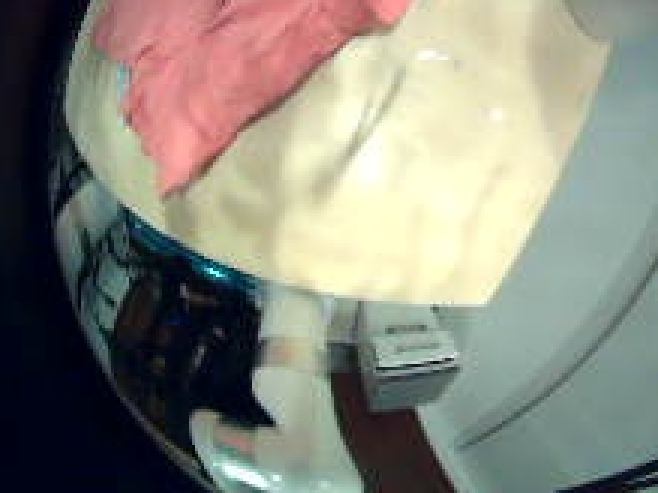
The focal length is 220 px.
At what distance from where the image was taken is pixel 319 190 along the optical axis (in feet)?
0.897

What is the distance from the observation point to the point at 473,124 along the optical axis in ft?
0.655

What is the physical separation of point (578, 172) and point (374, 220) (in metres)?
0.734

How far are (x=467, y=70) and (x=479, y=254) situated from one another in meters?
0.284

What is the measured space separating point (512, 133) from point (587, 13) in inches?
8.86

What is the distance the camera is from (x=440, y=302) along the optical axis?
15.14 inches

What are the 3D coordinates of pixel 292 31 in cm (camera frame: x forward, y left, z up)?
(16.7, 6.1, 18.8)

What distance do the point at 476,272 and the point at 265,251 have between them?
1.072 feet

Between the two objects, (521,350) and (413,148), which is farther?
(521,350)

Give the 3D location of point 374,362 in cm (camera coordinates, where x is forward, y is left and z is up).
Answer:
(106.5, -15.3, -53.8)

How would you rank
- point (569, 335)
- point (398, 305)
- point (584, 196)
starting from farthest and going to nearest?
1. point (398, 305)
2. point (569, 335)
3. point (584, 196)

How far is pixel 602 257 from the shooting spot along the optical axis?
352 mm

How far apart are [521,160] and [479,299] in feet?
0.936

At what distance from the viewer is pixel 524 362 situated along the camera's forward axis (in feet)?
2.195

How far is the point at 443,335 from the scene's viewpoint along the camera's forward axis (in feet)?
3.548

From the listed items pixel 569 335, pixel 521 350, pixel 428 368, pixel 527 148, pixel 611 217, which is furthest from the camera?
pixel 428 368

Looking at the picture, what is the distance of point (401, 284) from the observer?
356mm

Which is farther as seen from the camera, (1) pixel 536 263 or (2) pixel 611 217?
(1) pixel 536 263

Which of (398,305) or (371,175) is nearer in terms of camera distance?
(371,175)

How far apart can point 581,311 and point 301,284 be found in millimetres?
801

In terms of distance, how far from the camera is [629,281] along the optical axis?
27.2 cm

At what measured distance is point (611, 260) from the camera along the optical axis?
324 mm

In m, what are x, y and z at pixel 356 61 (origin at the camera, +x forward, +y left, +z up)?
(0.184, -0.008, 0.179)
